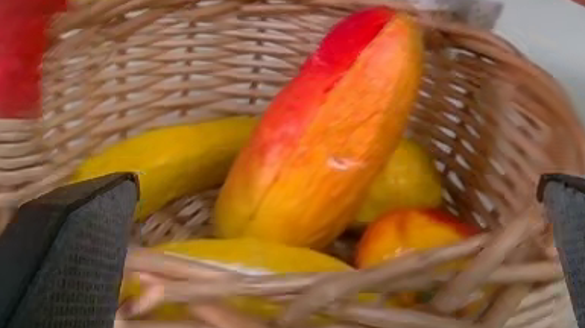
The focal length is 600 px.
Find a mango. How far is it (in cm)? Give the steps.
Position in the image: (324, 134)
Endpoints: (274, 101), (382, 169)
Size in the image = √((382 - 274)² + (169 - 101)²) = 128 px
Actual size ≈ 4.6 cm
Distance = focal length × actual size / size in the image = 600 × 4.6 / 128 = 21.6 cm
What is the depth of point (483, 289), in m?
0.129
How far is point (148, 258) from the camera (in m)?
0.115
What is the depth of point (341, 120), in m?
0.204
